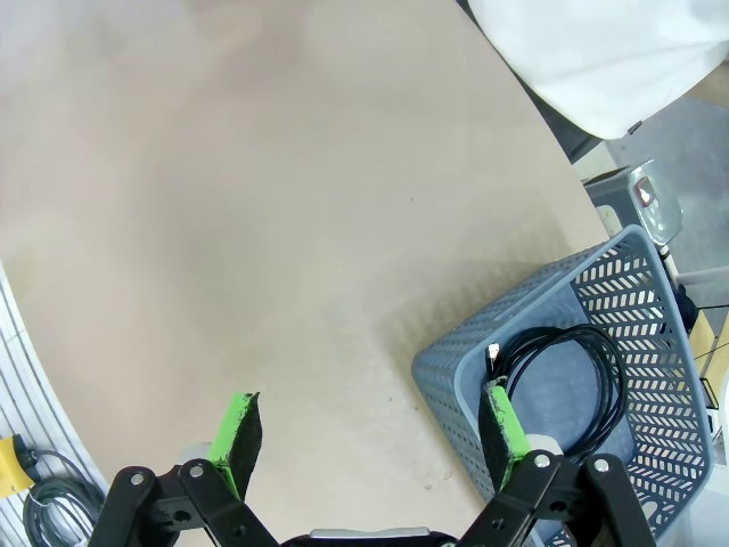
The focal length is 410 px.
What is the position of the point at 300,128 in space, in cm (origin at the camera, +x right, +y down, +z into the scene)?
(-6.2, -14.6, 37.1)

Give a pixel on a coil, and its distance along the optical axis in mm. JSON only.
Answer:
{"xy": [564, 369], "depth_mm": 397}

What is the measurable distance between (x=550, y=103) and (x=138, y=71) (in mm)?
461

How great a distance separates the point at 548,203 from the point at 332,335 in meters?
0.273

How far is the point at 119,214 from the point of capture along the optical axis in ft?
1.079

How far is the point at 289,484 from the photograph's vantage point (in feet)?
1.094

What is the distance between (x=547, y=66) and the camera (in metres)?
0.394

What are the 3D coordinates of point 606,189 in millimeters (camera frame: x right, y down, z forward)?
(750, -286, 1110)

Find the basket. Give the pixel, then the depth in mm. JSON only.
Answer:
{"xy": [649, 343], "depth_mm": 333}

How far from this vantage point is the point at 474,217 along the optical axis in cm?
39.7

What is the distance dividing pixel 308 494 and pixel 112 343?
8.71 inches

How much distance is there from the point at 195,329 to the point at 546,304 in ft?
1.120

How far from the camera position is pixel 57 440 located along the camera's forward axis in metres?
0.399

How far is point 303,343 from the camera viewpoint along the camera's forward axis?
0.351 metres

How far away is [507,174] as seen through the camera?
41.1cm

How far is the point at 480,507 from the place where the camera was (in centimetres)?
36.7

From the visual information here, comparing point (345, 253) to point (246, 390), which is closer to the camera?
point (246, 390)

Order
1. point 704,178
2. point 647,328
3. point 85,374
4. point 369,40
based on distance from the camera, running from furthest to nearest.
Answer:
point 704,178 → point 369,40 → point 647,328 → point 85,374

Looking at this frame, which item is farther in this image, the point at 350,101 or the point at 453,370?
the point at 350,101
